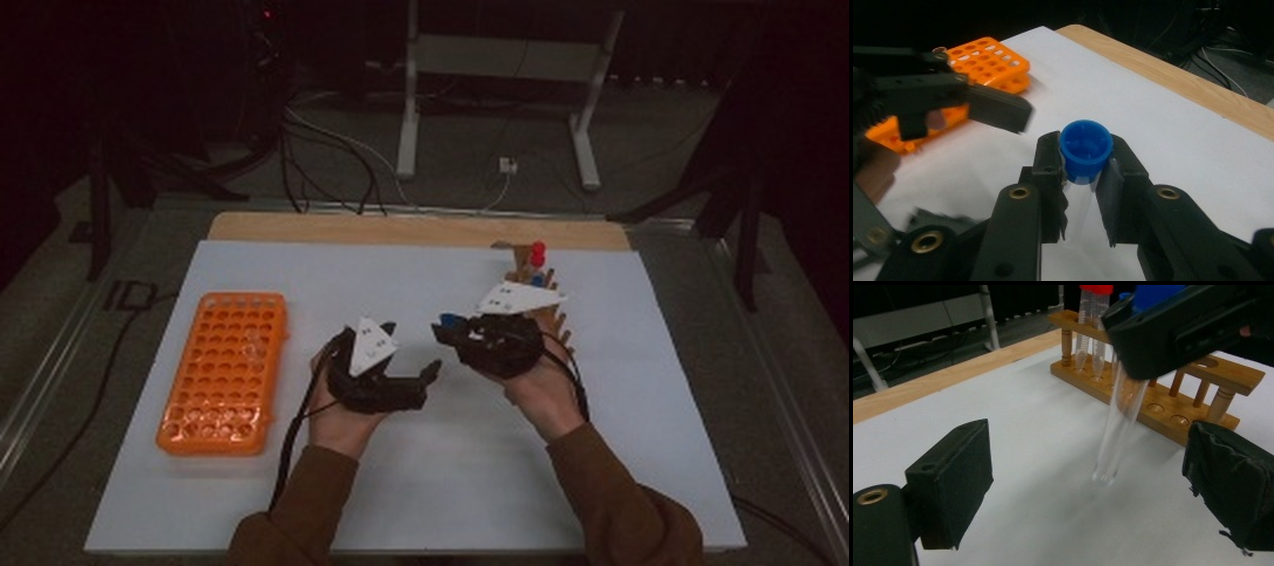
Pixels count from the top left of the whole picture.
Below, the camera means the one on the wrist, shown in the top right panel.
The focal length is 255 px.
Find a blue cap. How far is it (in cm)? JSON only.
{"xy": [1086, 150], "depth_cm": 9.9}
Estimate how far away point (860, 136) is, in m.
0.132
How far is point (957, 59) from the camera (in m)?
0.374
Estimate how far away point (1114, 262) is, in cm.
21.7
